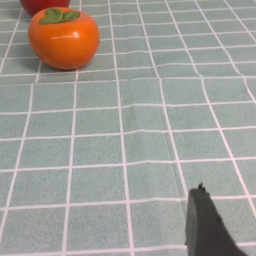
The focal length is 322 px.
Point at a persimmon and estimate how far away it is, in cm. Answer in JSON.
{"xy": [63, 37], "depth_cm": 35.9}
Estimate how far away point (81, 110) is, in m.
0.344
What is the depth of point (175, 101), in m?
0.351
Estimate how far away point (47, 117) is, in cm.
33.9
